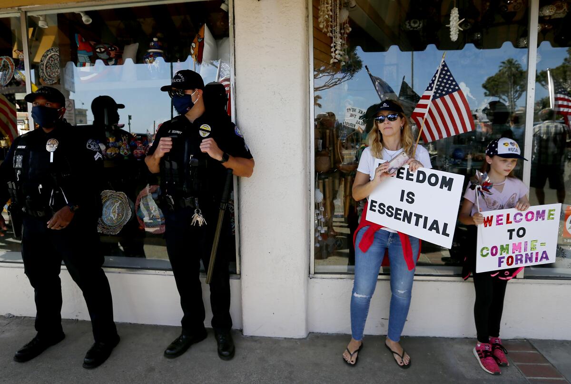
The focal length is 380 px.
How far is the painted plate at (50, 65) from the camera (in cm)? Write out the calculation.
Edges: (50, 47), (50, 84)
Physical size ≈ 39.4 cm
Apparent size = 84 − 47 = 37 px
Distance = focal length × physical size ÷ apparent size = 380 × 39.4 ÷ 37 = 404.6 cm
